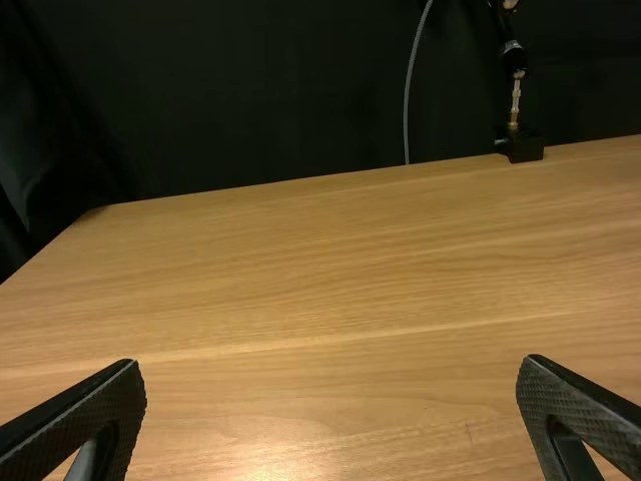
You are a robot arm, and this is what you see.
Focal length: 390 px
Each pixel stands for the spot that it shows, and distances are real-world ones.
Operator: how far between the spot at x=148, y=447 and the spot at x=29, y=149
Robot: 19.5 inches.
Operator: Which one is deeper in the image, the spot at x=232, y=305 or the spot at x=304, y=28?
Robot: The spot at x=304, y=28.
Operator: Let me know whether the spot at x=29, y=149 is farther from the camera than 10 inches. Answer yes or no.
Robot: Yes.
